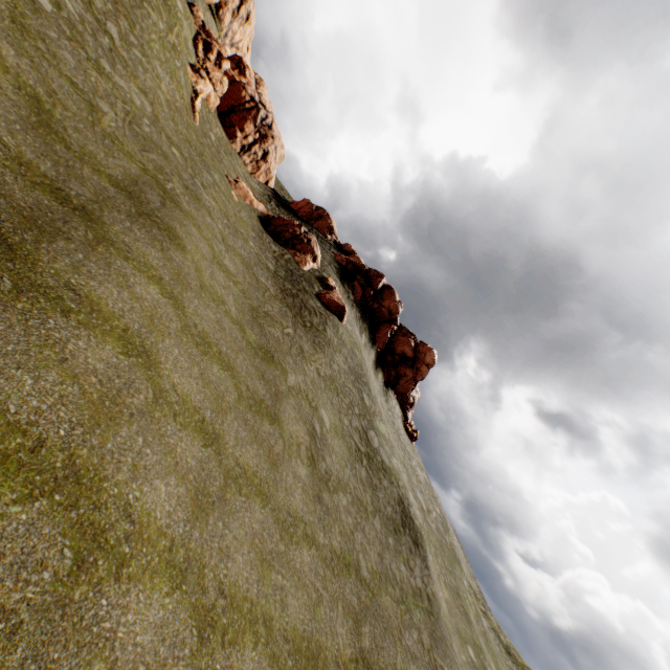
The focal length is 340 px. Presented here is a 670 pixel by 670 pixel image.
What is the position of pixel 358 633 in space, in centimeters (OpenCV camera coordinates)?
(83, 1047, 1173)

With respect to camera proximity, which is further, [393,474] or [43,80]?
[393,474]

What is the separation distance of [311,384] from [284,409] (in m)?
4.21

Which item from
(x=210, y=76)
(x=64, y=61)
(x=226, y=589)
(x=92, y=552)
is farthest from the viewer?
(x=210, y=76)

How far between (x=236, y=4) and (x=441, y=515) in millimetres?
75293

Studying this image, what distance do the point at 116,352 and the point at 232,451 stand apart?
4.43 metres

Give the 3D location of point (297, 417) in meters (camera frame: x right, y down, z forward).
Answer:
(-1.68, 3.72, 15.17)

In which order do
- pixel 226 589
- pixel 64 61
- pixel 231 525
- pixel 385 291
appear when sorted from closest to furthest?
pixel 226 589 < pixel 231 525 < pixel 64 61 < pixel 385 291

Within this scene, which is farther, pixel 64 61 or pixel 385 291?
pixel 385 291

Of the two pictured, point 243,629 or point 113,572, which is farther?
point 243,629

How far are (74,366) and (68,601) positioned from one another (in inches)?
132

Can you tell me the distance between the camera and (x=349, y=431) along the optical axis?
66.1ft

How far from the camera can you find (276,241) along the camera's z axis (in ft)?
91.4

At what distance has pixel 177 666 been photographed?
17.8 ft

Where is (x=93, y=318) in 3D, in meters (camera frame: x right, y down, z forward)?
(-4.74, -0.32, 6.59)

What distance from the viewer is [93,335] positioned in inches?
251

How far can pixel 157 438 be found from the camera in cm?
679

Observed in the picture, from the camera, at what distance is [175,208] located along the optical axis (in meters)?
13.6

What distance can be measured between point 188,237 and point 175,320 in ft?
17.4

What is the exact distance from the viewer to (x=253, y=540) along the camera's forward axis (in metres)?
8.86

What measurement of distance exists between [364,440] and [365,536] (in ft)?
20.8

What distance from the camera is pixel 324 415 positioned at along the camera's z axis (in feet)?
59.3

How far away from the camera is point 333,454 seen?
17.0 metres
